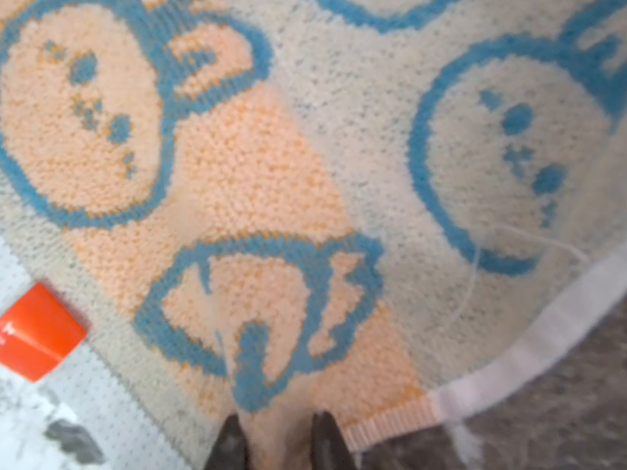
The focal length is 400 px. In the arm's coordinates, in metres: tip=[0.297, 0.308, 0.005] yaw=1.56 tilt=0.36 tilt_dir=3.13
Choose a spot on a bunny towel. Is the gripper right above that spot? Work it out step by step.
Bunny towel: at (268, 97)
Where the gripper would land: (275, 437)
Error right in the picture ≈ -0.001 m
Error up in the picture ≈ 0.072 m
Picture right, in the arm's axes = (cos(yaw), sin(yaw)) = (cos(1.56), sin(1.56)) = (0.011, 1.000)
Picture up, in the arm's axes = (-sin(yaw), cos(yaw)) = (-1.000, 0.011)
Move = error right · picture right + error up · picture up = -0.001 · (0.011, 1.000) + 0.072 · (-1.000, 0.011) = (-0.072, 0.000) m
Goal = tip + move = (0.297, 0.308) + (-0.072, 0.000) = (0.225, 0.308) m
Distance to move = √((-0.072)² + 0.000²) = 0.072 m
Lined up (within 0.02 m)? 0.072 ≥ 0.02, so no
